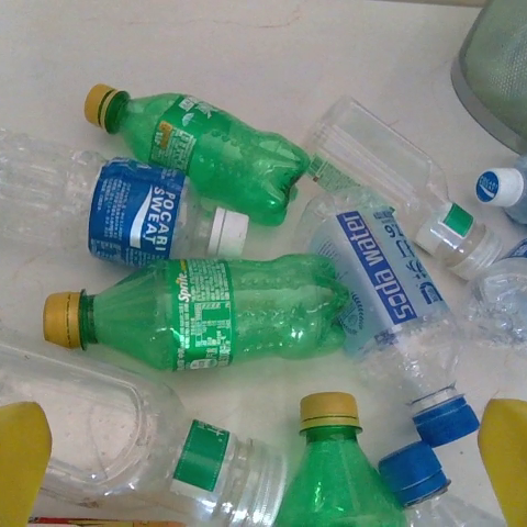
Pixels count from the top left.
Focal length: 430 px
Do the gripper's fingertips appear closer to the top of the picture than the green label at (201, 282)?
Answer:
no
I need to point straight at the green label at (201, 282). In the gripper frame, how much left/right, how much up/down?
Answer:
left: 30 millimeters and down: 31 millimeters
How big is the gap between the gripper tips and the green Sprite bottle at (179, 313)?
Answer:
123 millimeters
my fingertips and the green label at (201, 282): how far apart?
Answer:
130 millimeters
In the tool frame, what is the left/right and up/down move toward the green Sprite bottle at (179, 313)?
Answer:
left: 40 millimeters and down: 41 millimeters
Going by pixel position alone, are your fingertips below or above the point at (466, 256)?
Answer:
below
